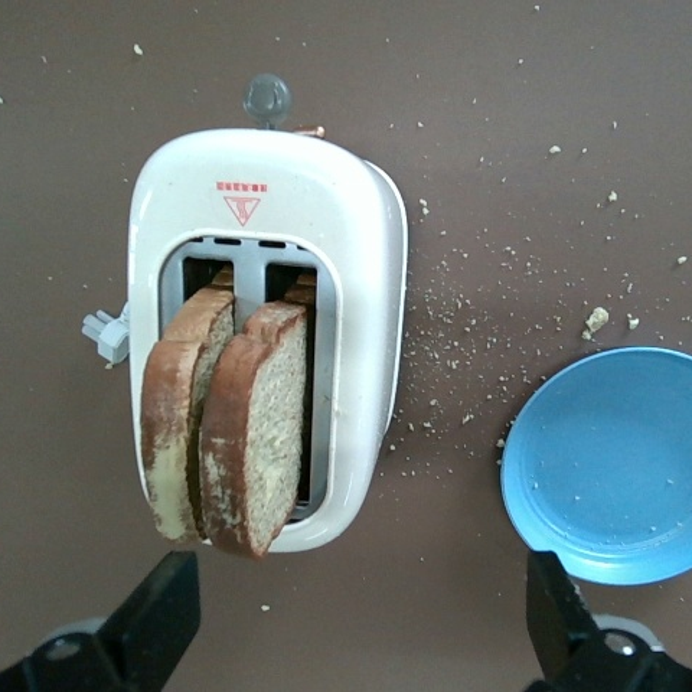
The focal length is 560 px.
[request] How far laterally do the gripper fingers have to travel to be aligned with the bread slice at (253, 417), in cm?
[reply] 4.8 cm left
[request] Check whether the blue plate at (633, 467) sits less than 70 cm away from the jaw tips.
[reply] yes
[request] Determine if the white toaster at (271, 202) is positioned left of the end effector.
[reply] yes
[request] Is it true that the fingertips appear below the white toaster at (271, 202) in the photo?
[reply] yes
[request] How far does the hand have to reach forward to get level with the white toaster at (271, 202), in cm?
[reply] approximately 10.5 cm
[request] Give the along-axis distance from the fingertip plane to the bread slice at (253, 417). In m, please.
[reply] approximately 0.061 m
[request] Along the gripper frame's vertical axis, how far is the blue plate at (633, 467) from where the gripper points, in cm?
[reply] 5.5 cm down
